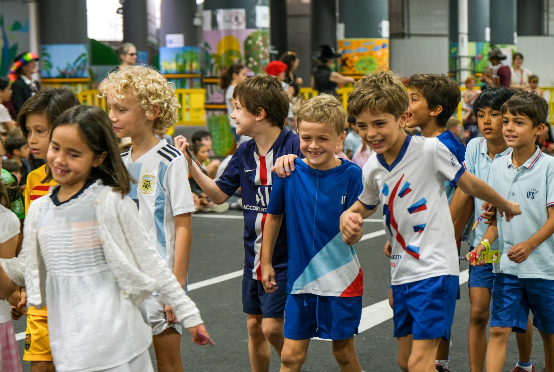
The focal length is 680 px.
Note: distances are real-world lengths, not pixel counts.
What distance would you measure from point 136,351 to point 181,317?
223mm

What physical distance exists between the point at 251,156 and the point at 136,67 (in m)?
0.83

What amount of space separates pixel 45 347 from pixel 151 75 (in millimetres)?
1442

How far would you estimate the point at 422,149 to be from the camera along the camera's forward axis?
3.31 m

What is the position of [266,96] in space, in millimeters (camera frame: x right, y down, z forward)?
(-59, -505, 3828)

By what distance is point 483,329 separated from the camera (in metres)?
4.05

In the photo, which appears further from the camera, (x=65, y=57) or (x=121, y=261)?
(x=65, y=57)

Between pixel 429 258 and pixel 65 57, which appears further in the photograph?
pixel 65 57

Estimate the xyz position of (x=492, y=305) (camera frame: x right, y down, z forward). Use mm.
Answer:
(1248, 692, 3939)

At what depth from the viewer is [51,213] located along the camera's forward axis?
2.62 m

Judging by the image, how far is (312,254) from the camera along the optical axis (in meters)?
3.51

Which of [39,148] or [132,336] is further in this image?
[39,148]

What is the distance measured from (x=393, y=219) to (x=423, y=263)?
0.86 feet

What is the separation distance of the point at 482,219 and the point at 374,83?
129 cm

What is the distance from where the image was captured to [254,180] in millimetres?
3867

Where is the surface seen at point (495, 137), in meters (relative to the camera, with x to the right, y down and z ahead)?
(1.36, -0.30, 4.21)

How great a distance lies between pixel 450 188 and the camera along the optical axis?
13.4 ft

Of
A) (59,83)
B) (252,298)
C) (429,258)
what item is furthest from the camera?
(59,83)

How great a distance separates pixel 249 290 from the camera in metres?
3.89

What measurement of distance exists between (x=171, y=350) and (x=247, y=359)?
138cm

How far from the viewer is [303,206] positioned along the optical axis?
3516 mm

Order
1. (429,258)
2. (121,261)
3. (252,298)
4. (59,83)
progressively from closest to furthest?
(121,261) < (429,258) < (252,298) < (59,83)

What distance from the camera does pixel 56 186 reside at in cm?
280
